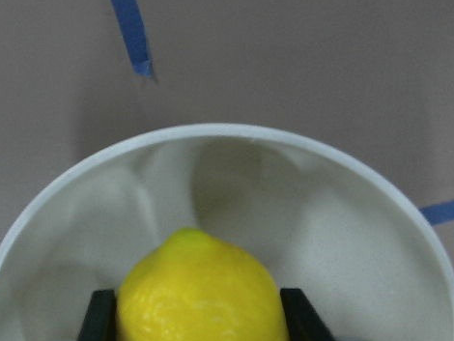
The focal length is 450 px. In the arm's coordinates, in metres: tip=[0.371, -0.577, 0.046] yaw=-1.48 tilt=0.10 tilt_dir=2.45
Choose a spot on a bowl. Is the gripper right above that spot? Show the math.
Bowl: at (333, 232)
Spot straight below the gripper: (196, 254)
Offset right in the image ≈ 0.059 m
Offset up in the image ≈ 0.014 m
Image right, in the arm's axes = (cos(yaw), sin(yaw)) = (cos(-1.48), sin(-1.48)) = (0.091, -0.996)
Image up, in the arm's axes = (-sin(yaw), cos(yaw)) = (0.996, 0.091)
Move = offset right × image right + offset up × image up = 0.059 × (0.091, -0.996) + 0.014 × (0.996, 0.091) = (0.019, -0.057) m
Goal = tip + move = (0.371, -0.577) + (0.019, -0.057) = (0.390, -0.634) m
Distance to move = √(0.019² + (-0.057)²) = 0.060 m
Lined up (within 0.02 m)? 0.060 ≥ 0.02, so no
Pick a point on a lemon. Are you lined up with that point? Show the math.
Lemon: at (201, 319)
Spot straight below the gripper: (196, 254)
Offset right in the image ≈ 0.002 m
Offset up in the image ≈ 0.018 m (measured in the arm's xy plane; from this camera angle, the point appears below the landing spot)
Image right, in the arm's axes = (cos(yaw), sin(yaw)) = (cos(-1.48), sin(-1.48)) = (0.091, -0.996)
Image up, in the arm's axes = (-sin(yaw), cos(yaw)) = (0.996, 0.091)
Move = offset right × image right + offset up × image up = 0.002 × (0.091, -0.996) + 0.018 × (0.996, 0.091) = (0.018, 0.000) m
Goal = tip + move = (0.371, -0.577) + (0.018, 0.000) = (0.389, -0.577) m
Distance to move = √(0.018² + 0.000²) = 0.018 m
Lined up (within 0.02 m)? 0.018 < 0.02, so yes
